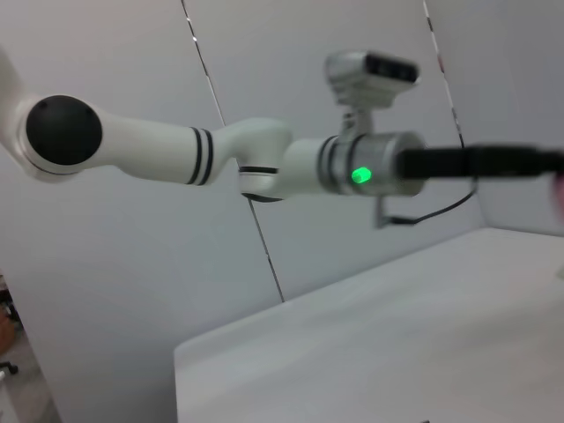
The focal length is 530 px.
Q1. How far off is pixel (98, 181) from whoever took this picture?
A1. 0.856 metres.

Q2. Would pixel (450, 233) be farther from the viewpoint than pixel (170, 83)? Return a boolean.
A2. True

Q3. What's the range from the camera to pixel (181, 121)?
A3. 0.875 metres.

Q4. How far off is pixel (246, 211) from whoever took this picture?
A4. 0.913 metres.

